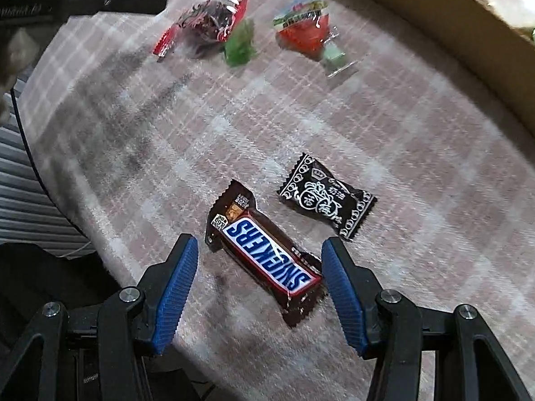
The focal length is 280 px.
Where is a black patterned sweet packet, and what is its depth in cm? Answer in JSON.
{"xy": [326, 197], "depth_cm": 14.8}
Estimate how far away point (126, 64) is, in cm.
23.0
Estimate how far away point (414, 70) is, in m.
0.16
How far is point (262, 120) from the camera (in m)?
0.18
